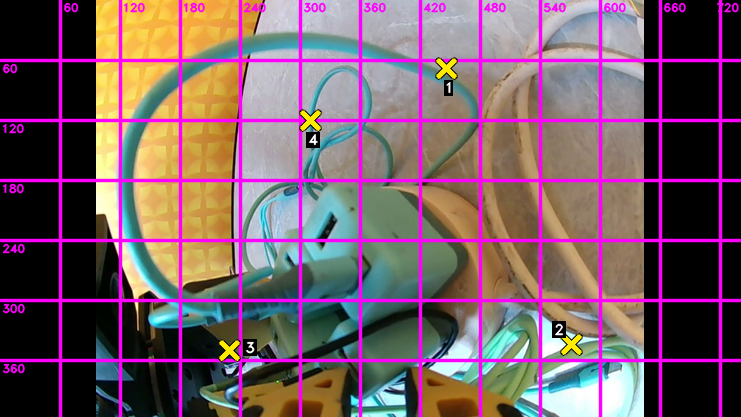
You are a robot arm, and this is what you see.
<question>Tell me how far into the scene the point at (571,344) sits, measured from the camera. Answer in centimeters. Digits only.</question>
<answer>9.7</answer>
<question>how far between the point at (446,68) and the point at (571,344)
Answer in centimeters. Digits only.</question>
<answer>14.6</answer>
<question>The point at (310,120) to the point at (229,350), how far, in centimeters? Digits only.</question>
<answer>18.8</answer>
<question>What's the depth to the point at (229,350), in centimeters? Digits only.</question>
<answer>13.8</answer>
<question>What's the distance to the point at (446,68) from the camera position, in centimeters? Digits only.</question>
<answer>13.0</answer>
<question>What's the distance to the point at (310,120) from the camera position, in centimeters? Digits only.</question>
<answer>23.0</answer>
